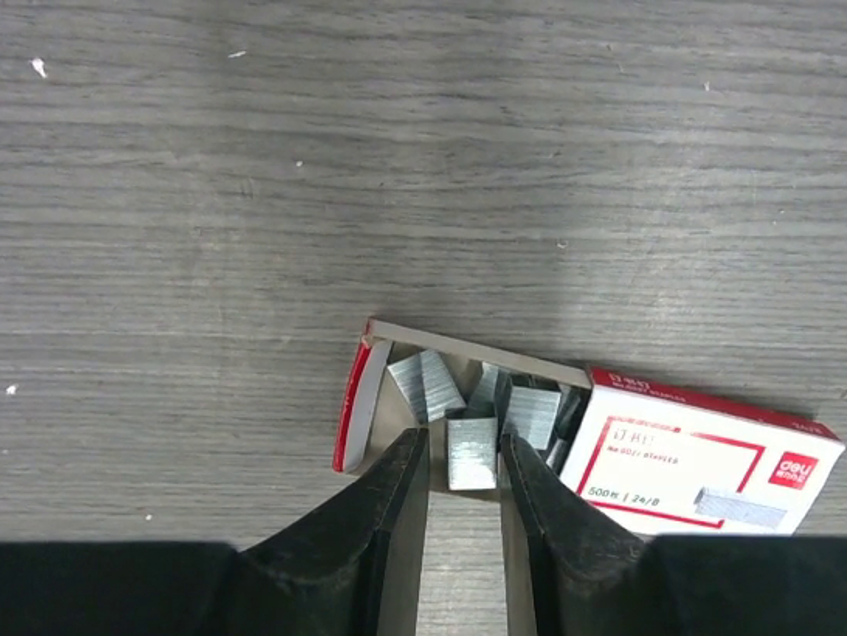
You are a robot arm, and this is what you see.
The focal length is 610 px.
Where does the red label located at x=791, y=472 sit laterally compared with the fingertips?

right: 8.5 cm

